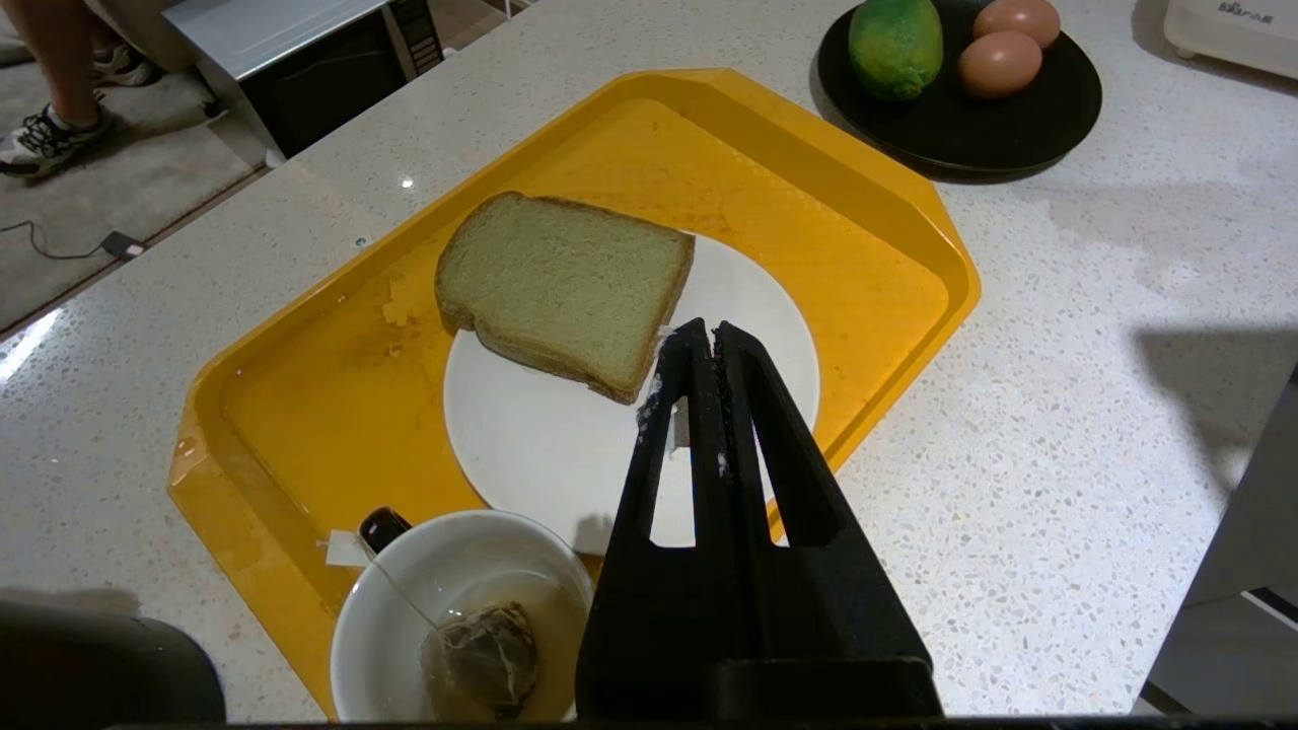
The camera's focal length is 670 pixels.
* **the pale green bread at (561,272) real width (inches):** 5
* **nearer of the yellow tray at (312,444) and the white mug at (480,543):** white mug
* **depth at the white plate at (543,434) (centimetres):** 35
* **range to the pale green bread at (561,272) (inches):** 15
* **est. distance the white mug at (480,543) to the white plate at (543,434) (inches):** 4
